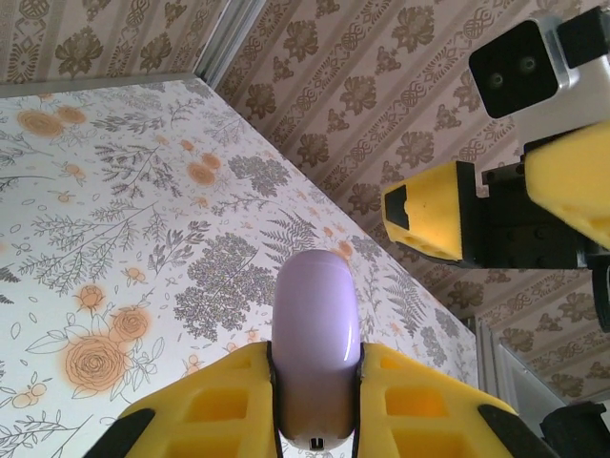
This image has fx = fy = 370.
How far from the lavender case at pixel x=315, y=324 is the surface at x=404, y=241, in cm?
13.9
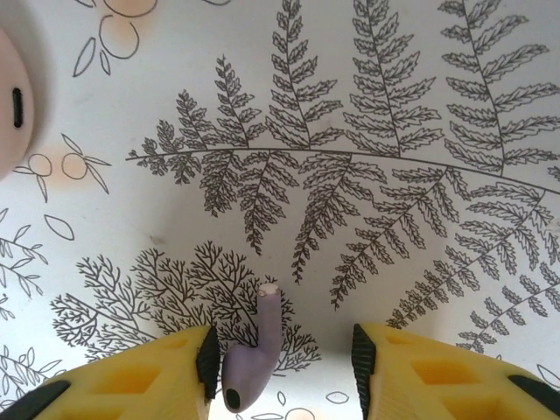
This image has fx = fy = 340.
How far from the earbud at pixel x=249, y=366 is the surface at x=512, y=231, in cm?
7.5
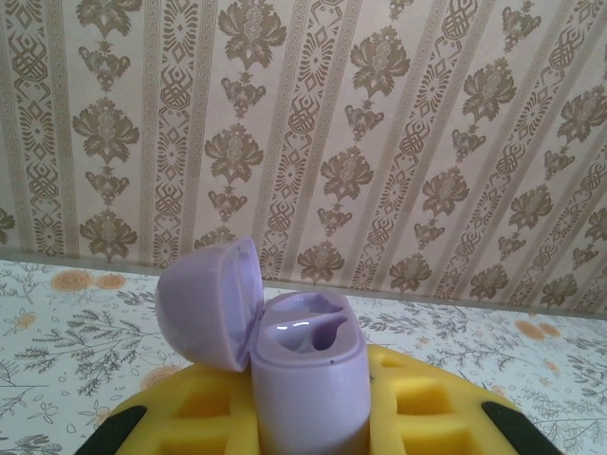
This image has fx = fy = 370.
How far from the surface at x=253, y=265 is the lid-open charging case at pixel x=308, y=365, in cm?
3.8
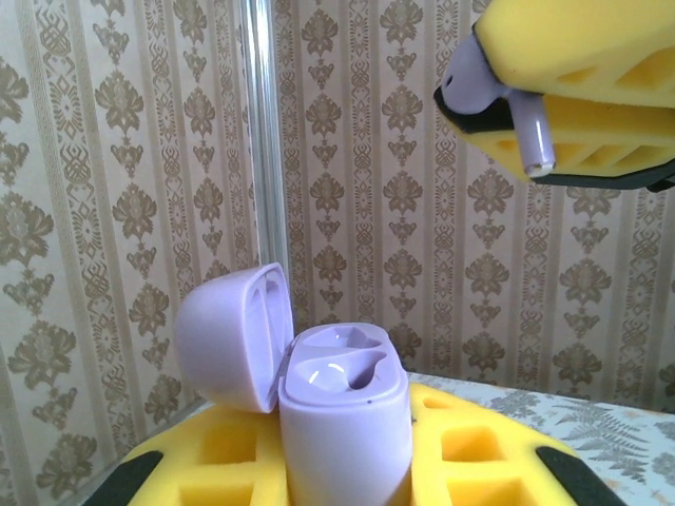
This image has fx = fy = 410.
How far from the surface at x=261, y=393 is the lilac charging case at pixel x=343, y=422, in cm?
1.5
